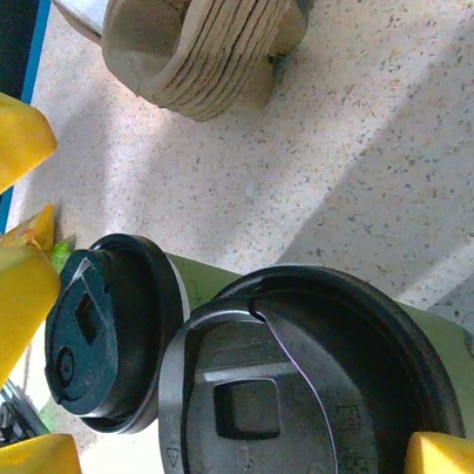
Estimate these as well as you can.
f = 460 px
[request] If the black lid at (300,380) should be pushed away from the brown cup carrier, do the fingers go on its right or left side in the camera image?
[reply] left
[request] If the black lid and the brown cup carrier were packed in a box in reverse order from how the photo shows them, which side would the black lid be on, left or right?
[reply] left
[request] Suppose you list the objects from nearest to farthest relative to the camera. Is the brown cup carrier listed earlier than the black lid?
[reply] no
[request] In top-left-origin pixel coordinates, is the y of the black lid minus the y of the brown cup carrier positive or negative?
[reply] positive
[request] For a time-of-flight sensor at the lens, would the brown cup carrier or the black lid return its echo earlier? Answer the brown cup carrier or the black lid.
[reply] the black lid
